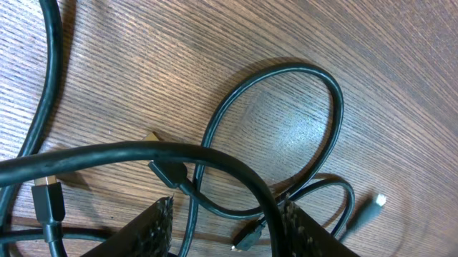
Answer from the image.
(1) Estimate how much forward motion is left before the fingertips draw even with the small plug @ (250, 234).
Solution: ~0.059 m
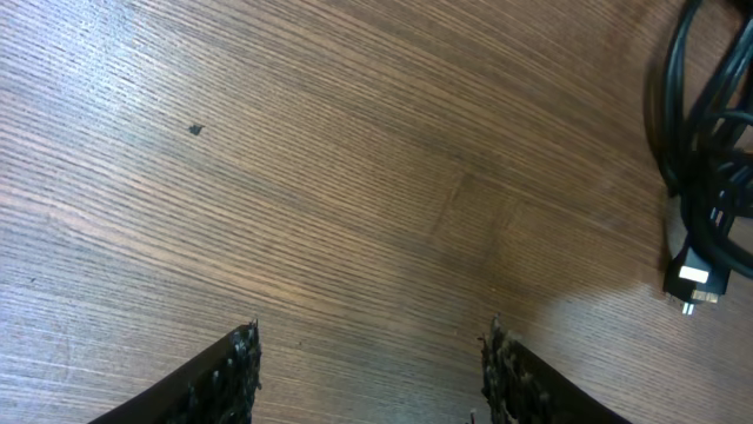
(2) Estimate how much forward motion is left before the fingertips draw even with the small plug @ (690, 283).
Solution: ~0.127 m
